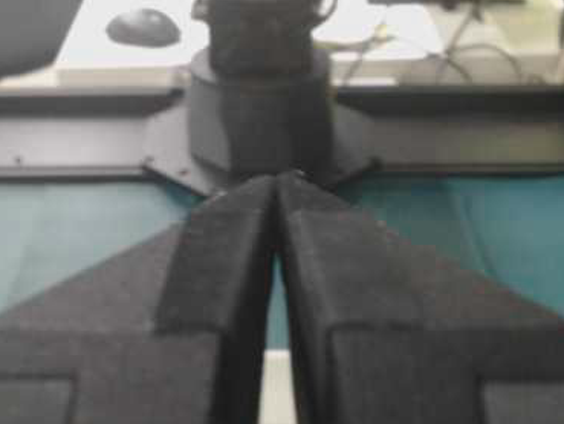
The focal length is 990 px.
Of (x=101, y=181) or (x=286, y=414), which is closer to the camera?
(x=286, y=414)

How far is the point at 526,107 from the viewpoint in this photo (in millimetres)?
976

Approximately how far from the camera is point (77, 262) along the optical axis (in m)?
0.738

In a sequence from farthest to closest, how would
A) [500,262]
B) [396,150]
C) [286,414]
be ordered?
1. [396,150]
2. [500,262]
3. [286,414]

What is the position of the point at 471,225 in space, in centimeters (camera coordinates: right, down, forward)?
(14.8, 1.1, 78.0)

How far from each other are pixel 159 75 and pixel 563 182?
24.54 inches

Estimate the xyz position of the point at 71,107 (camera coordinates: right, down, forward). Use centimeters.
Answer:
(-21.5, -10.6, 100.4)

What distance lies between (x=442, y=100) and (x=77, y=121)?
361 mm

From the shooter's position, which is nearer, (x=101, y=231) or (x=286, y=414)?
(x=286, y=414)

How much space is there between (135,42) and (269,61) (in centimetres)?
59.5

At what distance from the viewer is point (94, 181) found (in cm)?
85.2

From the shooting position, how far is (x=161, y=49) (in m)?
1.348

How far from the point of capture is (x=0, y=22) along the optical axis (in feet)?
7.253

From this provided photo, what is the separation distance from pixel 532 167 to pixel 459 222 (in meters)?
0.112

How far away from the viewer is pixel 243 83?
31.55 inches

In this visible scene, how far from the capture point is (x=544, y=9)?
1.528 meters

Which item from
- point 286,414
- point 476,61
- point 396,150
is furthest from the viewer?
point 476,61

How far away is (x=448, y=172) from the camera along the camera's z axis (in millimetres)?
851

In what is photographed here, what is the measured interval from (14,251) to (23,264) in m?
0.019

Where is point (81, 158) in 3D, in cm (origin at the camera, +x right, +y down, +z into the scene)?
(-18.3, -4.9, 90.3)

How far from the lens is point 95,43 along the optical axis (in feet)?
4.480

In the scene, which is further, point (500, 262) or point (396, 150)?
point (396, 150)

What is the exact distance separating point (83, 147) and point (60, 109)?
101mm
